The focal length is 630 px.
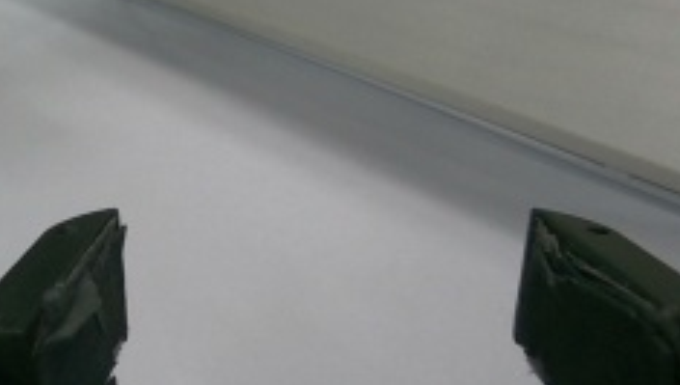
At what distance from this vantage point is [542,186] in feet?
0.865

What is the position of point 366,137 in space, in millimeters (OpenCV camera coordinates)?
(11, -25, 294)

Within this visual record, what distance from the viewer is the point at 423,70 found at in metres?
0.301

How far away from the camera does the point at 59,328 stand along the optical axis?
7.0 centimetres

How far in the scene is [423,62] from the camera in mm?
306

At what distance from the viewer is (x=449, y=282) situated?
23.6cm

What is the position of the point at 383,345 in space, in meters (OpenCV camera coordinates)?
(0.015, 0.053, 0.220)

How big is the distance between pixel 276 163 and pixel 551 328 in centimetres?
20.6

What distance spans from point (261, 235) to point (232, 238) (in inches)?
0.48

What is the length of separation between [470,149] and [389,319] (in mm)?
93

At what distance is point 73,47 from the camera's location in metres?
0.373

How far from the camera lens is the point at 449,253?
0.245 metres

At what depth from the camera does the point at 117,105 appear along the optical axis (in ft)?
1.081

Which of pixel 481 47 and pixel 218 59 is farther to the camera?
pixel 218 59

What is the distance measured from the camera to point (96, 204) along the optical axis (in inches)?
10.98

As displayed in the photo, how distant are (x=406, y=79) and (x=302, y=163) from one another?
0.209 feet

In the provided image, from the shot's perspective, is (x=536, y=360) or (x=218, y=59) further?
(x=218, y=59)

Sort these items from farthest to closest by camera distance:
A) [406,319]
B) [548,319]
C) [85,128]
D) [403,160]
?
[85,128] > [403,160] > [406,319] > [548,319]

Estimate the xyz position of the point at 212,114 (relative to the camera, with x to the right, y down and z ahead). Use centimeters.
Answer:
(-6.5, -4.0, 31.7)

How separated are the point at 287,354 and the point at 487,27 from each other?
19.2 centimetres

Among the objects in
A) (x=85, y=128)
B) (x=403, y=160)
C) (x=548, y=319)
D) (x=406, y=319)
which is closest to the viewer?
(x=548, y=319)

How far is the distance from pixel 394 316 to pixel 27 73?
26.9 cm
